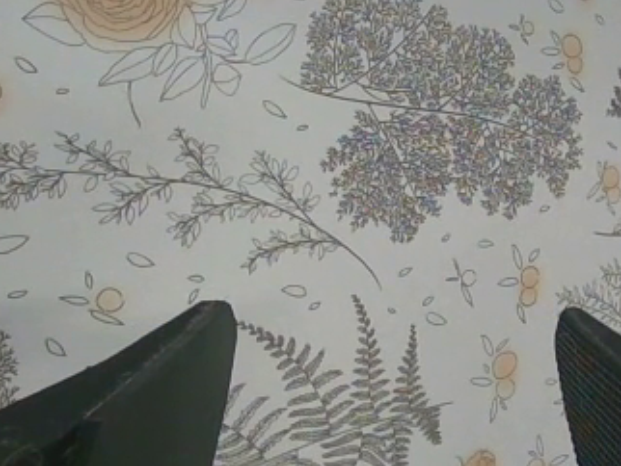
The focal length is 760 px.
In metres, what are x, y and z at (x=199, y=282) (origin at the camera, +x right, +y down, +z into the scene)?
(-0.033, 0.015, 0.237)

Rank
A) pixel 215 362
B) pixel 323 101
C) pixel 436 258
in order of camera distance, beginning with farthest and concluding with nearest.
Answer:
pixel 436 258
pixel 323 101
pixel 215 362

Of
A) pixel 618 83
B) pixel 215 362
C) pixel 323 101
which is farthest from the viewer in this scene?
pixel 618 83

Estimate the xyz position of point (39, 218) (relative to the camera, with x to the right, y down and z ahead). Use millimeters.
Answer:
(-73, -4, 215)

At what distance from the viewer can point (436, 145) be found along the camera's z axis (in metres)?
0.27

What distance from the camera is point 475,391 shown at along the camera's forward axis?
11.42 inches

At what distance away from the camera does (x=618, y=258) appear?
321mm

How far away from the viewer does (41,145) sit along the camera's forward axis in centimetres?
21.3

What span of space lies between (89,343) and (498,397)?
0.522 feet

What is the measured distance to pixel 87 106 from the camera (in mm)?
217

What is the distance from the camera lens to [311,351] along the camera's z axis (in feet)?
0.84

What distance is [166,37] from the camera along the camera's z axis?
0.739 feet

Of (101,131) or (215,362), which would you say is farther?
(101,131)

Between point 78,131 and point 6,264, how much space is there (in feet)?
0.13

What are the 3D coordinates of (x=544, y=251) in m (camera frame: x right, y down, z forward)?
(0.096, 0.007, 0.301)

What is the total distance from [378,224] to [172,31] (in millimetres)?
93

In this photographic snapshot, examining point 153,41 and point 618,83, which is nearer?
point 153,41

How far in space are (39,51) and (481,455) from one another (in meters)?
0.21

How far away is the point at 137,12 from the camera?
22.1 centimetres

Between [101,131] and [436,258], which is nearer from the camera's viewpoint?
[101,131]

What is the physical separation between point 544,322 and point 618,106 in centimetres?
9.9

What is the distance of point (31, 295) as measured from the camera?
215 millimetres

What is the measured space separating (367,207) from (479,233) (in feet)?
0.17
